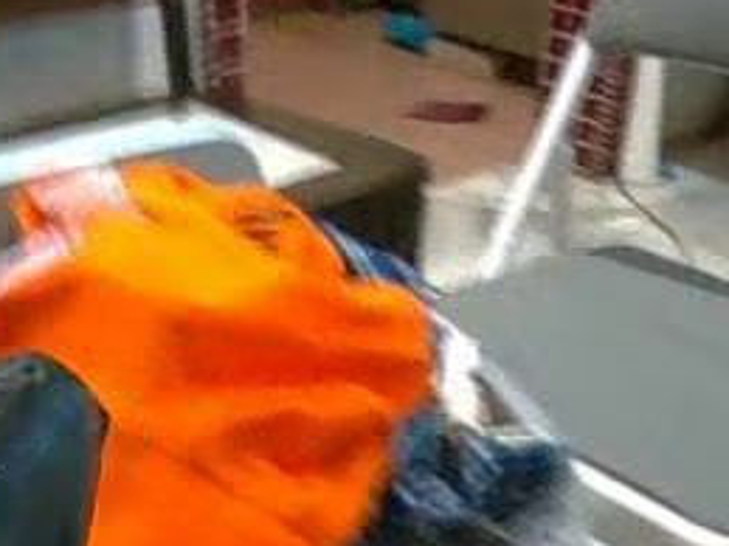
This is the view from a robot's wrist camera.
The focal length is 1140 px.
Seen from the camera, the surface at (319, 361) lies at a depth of 14.1 inches.
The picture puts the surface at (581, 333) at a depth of 35.8 inches.
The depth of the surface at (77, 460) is 3.8 inches.
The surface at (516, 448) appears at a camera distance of 17.3 inches.
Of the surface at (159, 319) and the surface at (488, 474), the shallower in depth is the surface at (159, 319).
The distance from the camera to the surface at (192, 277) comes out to 14.0 inches.
